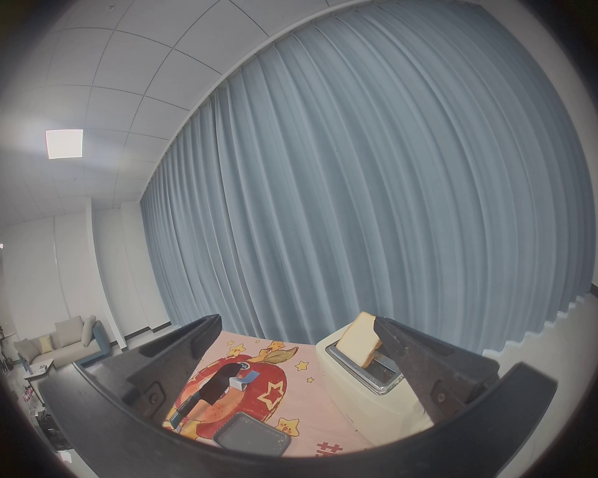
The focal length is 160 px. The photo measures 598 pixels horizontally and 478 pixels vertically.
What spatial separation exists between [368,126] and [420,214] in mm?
530

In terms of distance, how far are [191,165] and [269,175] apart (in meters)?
1.131

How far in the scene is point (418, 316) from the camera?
736mm

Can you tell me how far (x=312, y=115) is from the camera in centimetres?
83.1

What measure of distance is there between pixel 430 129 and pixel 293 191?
32.63 inches

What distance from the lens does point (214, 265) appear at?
4.814 ft

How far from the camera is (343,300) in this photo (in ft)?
3.055

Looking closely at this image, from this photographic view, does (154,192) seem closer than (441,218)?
No

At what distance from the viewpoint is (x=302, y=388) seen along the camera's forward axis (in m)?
0.313

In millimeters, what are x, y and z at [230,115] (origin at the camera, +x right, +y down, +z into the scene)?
(-579, -1054, 1112)

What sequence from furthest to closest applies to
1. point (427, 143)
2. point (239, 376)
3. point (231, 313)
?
point (231, 313) → point (427, 143) → point (239, 376)

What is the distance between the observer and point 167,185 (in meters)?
1.850

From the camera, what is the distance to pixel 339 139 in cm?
79.5

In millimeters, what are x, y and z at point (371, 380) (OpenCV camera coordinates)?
(99, 191, 164)

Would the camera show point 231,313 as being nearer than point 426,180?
No

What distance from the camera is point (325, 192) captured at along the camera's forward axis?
0.883m

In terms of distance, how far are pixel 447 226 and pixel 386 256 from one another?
343 mm

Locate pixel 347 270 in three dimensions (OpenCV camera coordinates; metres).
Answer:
(0.273, 0.175, 0.875)

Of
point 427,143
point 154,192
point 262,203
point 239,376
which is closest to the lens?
point 239,376

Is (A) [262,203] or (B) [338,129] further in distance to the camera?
(A) [262,203]

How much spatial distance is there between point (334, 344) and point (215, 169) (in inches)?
59.60

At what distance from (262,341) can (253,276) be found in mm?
680

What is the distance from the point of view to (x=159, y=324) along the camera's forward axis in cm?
252.7
